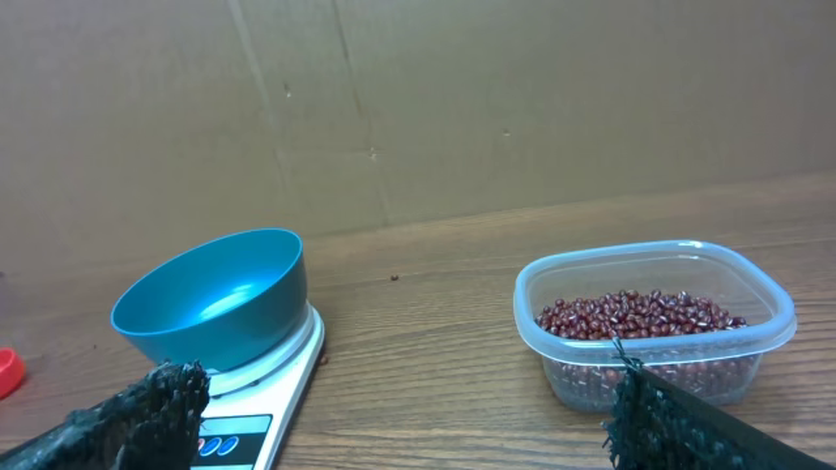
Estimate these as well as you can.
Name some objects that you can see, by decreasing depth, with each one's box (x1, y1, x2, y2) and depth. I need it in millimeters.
1. blue plastic bowl: [111, 228, 307, 372], 447 mm
2. white digital kitchen scale: [191, 304, 325, 470], 327 mm
3. clear plastic container: [513, 240, 797, 411], 242 mm

